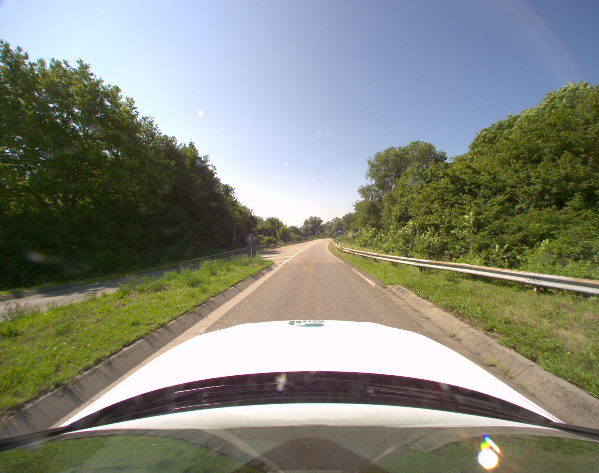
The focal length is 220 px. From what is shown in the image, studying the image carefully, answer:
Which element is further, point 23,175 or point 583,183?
point 23,175

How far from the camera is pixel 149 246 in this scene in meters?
19.6

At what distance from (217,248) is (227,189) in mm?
7511

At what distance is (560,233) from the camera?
334 inches

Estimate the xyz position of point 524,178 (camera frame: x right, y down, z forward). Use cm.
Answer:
(1093, -275, 1109)

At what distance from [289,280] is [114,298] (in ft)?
15.6

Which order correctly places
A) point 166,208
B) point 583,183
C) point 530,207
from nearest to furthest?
point 583,183 → point 530,207 → point 166,208

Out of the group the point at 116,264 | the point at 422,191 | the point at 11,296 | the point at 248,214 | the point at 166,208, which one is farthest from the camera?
the point at 248,214

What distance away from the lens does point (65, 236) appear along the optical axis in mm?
13879

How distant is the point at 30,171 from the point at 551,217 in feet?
88.5

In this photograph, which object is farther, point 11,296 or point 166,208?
point 166,208

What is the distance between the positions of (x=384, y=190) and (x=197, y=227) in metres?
26.2

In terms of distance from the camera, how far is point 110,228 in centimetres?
1557

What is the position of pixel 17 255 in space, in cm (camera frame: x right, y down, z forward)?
(-1334, 94, 1046)

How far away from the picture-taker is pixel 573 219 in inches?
352

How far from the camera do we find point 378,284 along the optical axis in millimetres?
7026

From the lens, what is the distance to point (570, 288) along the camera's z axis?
16.7 ft

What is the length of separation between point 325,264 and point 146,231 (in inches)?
692

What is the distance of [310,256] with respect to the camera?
1879 cm

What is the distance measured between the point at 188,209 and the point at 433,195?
77.5ft

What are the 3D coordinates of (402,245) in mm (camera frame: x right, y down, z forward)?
(6858, 736, 15583)

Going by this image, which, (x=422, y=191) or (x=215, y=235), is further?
(x=215, y=235)

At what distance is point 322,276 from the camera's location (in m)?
8.62
